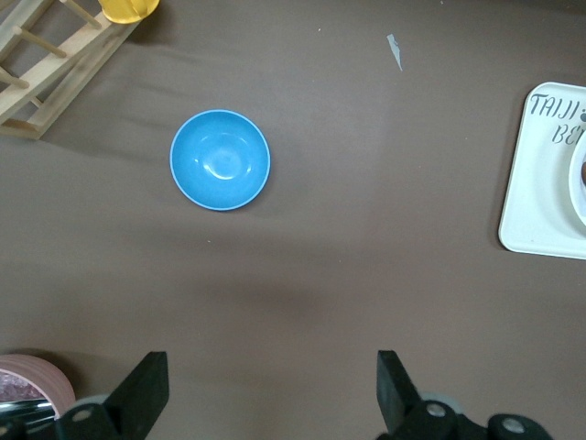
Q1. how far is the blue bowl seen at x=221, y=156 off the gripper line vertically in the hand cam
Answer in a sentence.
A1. In the wrist view, the vertical jog that puts the tool tip in line with the blue bowl is 12.9 centimeters up.

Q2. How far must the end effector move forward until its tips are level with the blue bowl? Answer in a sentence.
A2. Moving straight along its axis, the tool tip reaches the level of the blue bowl after 36.1 centimeters.

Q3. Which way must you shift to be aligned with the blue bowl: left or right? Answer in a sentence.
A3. To reach the blue bowl, the hand has to go left.

